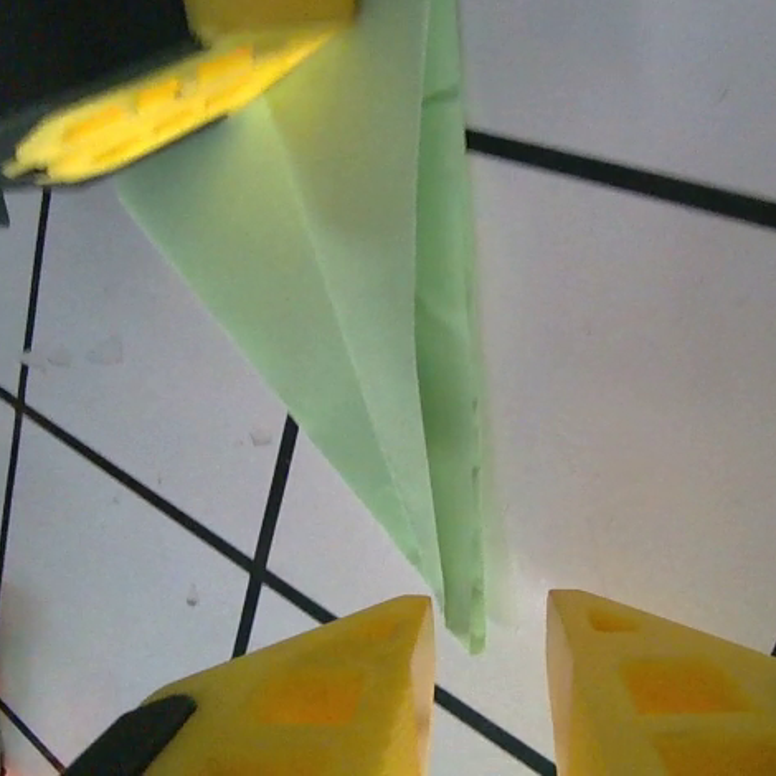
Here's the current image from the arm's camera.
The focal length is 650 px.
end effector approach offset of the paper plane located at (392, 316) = 1.9 inches
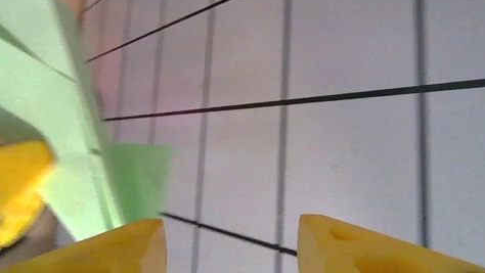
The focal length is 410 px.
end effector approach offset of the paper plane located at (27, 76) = 4.6 inches
